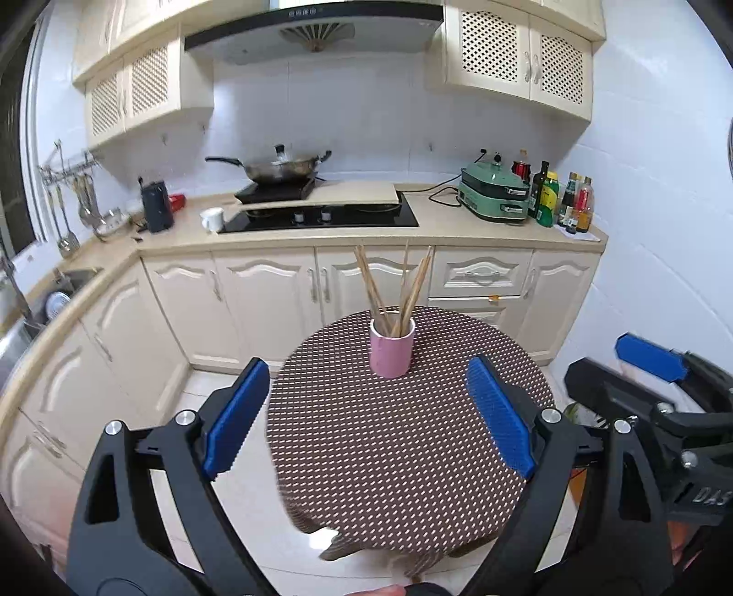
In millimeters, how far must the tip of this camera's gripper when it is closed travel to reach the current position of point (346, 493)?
339

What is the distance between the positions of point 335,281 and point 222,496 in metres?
0.999

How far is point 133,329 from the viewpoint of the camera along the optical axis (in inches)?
33.49

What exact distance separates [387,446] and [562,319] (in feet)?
3.828

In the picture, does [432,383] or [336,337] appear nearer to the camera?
[432,383]

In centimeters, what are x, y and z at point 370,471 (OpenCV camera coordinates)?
(0.4, 28.6, 36.3)

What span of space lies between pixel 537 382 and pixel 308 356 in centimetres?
49.0

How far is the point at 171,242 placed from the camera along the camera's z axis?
3.018ft

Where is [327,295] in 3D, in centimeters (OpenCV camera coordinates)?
(-14.8, 4.3, 102.3)

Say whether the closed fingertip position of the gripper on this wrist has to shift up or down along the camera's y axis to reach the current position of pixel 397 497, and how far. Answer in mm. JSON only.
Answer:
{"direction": "down", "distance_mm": 276}

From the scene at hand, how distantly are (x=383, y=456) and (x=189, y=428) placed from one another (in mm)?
402

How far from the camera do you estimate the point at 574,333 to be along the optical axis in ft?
3.708

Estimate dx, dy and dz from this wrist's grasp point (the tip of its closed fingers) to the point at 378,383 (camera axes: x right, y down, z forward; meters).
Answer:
(0.021, 0.156, 0.384)

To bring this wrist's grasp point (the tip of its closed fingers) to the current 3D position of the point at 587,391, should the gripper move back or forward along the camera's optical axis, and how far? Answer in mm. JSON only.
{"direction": "back", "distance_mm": 56}

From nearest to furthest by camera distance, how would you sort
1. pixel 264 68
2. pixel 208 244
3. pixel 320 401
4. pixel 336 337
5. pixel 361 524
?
1. pixel 361 524
2. pixel 320 401
3. pixel 336 337
4. pixel 208 244
5. pixel 264 68

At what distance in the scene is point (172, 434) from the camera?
2.36 inches

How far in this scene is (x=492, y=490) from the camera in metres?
0.316

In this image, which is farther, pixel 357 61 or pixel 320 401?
pixel 357 61

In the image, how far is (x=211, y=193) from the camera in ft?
4.411

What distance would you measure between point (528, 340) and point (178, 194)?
6.702ft

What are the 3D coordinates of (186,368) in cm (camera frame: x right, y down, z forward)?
(-96.3, 45.1, 123.0)

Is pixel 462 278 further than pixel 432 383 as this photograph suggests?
Yes

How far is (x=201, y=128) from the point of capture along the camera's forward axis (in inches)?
44.41

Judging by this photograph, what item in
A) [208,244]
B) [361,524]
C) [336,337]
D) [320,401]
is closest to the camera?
[361,524]

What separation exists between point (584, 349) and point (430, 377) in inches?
41.45

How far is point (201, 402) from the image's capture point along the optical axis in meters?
1.151

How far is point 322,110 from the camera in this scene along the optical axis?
3.743 feet
